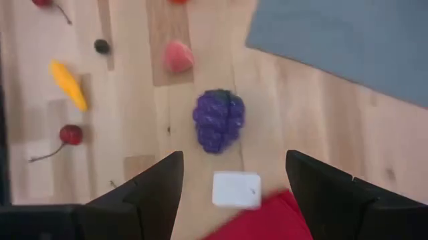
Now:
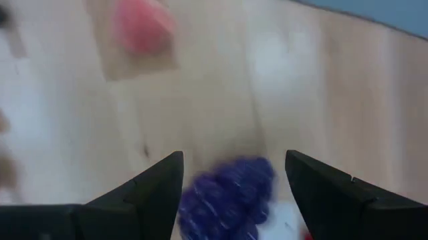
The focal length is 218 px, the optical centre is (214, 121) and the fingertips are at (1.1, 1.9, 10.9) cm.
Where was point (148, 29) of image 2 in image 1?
[181, 60]
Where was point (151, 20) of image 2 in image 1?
[183, 56]
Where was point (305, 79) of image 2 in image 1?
[268, 96]
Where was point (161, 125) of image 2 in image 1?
[180, 114]
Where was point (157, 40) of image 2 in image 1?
[185, 65]
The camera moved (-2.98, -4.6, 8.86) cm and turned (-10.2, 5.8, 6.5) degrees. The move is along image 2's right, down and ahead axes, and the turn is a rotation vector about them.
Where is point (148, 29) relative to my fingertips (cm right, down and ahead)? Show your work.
Match in image 1: (181, 60)
Lens distortion: small, but there's too little parallax to triangulate reliably
Depth ≈ 11.4 cm
Right of the camera = (x − centre x) × depth ÷ focal length = (148 − 214) × 11.4 ÷ 218 = -3.5 cm
Down from the camera = (y − centre y) × depth ÷ focal length = (29 − 121) × 11.4 ÷ 218 = -4.8 cm
From the fingertips = (right, down, depth) − fingertips = (-3.5, -4.8, 11.4) − (1.1, 1.9, 10.9) = (-4.6, -6.7, 0.5) cm
Between the fingers? no
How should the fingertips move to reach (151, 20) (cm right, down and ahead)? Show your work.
Match in image 1: (183, 56)
Lens distortion: small
Corrected for the turn = (183, 56) rotated by (10.2, -5.8, -6.5) degrees = (147, 15)
Shift in y = 15 − 20 = -5 px, too small to triangulate
Depth ≈ 11.5 cm
Right of the camera = (x − centre x) × depth ÷ focal length = (151 − 214) × 11.5 ÷ 218 = -3.3 cm
Down from the camera = (y − centre y) × depth ÷ focal length = (20 − 121) × 11.5 ÷ 218 = -5.3 cm
From the fingertips = (right, down, depth) − fingertips = (-3.3, -5.3, 11.5) − (1.1, 1.9, 10.9) = (-4.4, -7.2, 0.6) cm
Between the fingers? no
